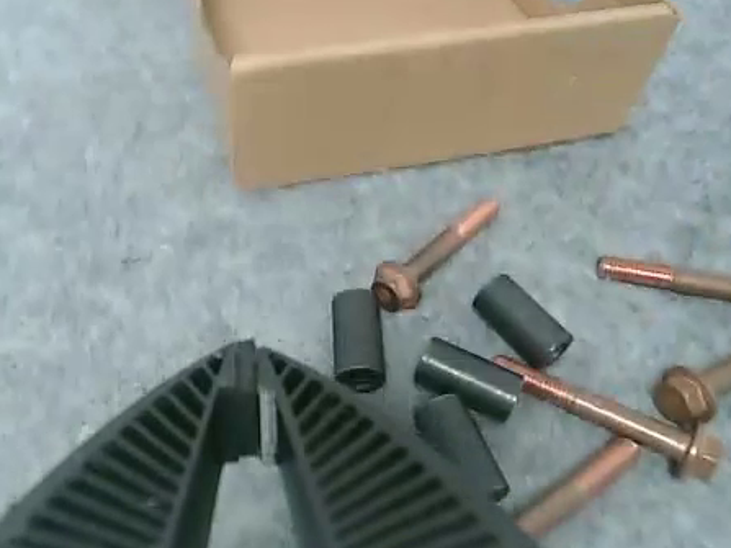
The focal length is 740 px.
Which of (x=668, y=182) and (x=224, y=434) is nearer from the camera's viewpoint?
(x=224, y=434)

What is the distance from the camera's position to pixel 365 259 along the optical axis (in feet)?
0.830

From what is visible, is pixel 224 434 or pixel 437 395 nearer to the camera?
pixel 224 434

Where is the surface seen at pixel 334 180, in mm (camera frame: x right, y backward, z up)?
(-11, -271, 34)

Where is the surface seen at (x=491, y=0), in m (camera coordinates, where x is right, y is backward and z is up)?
(0.066, -0.391, 0.143)

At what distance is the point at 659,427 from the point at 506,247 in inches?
2.80

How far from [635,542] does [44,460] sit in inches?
6.61

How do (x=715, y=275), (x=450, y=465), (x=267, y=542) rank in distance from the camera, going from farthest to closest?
(x=715, y=275) > (x=267, y=542) > (x=450, y=465)

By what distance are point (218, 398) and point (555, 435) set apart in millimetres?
141

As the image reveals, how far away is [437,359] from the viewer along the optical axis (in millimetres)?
226

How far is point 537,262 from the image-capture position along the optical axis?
0.849ft

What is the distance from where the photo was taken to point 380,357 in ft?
0.733

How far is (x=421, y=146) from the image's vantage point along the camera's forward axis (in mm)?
277

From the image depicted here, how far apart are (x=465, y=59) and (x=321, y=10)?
0.141 metres

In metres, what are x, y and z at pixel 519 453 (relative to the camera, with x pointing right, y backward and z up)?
(0.044, -0.227, -0.052)

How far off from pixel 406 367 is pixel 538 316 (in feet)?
0.148

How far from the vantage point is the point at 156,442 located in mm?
104

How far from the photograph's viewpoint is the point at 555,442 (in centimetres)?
23.2

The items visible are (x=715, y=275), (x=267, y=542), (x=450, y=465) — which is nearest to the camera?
(x=450, y=465)

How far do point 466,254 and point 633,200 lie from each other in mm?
73

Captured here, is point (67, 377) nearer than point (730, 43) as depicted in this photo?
Yes

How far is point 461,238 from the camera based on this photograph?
0.256m

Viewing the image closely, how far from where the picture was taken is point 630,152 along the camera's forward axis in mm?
294
